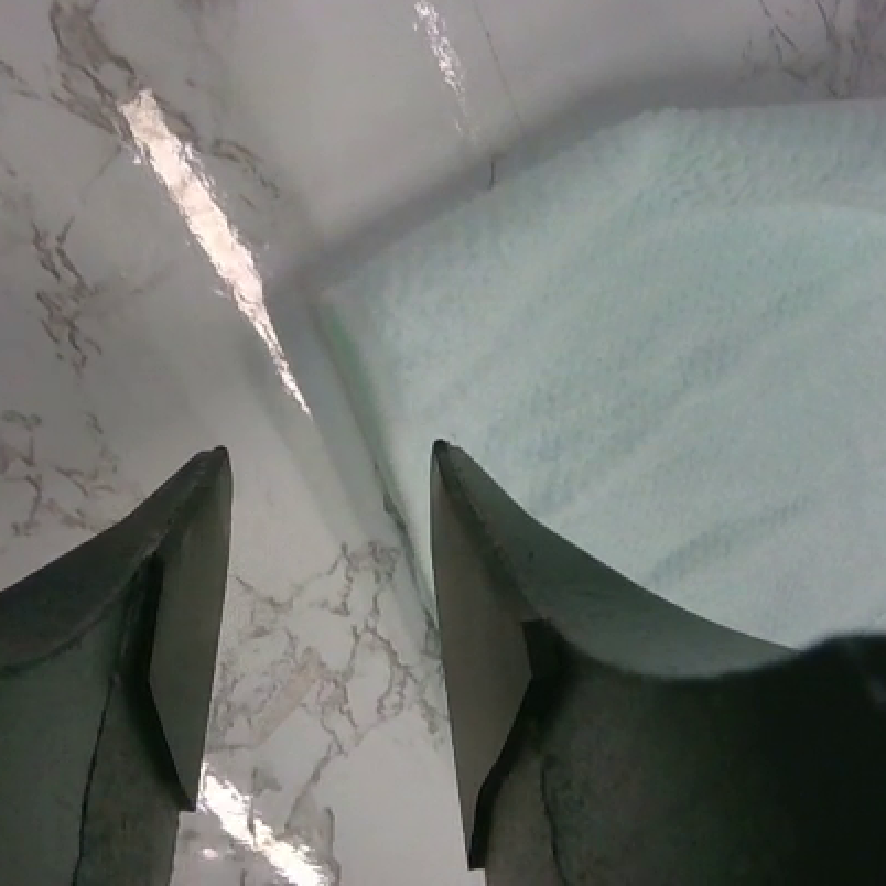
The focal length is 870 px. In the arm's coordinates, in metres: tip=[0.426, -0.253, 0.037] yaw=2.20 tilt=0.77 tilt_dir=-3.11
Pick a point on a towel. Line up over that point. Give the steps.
Towel: at (693, 329)
Where the gripper would land: (264, 423)
Offset right in the image ≈ 0.123 m
Offset up in the image ≈ 0.004 m
Image right, in the arm's axes = (cos(yaw), sin(yaw)) = (cos(2.20), sin(2.20)) = (-0.589, 0.808)
Image up, in the arm's axes = (-sin(yaw), cos(yaw)) = (-0.808, -0.589)
Move = offset right × image right + offset up × image up = 0.123 × (-0.589, 0.808) + 0.004 × (-0.808, -0.589) = (-0.076, 0.097) m
Goal = tip + move = (0.426, -0.253) + (-0.076, 0.097) = (0.350, -0.156) m
Length of the move = √((-0.076)² + 0.097²) = 0.123 m
Already lined up (within 0.02 m)? 0.123 ≥ 0.02, so no
